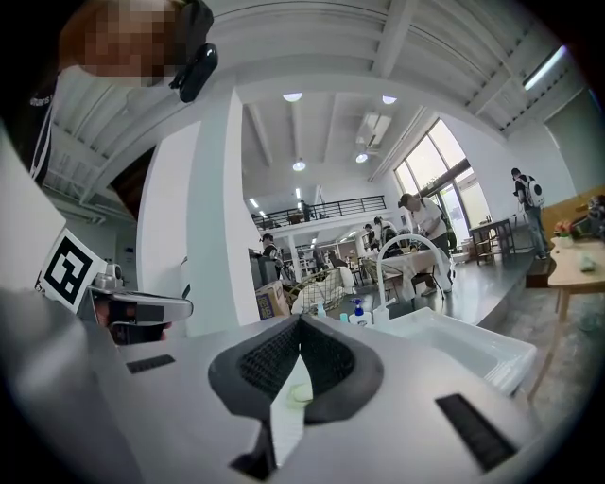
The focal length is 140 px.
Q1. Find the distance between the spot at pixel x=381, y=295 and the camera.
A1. Maybe 43.2 cm.

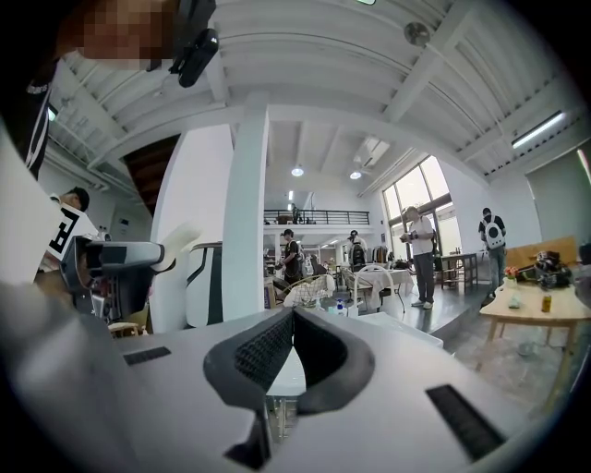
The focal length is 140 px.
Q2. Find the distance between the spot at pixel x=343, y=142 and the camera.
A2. Maybe 481.8 cm.

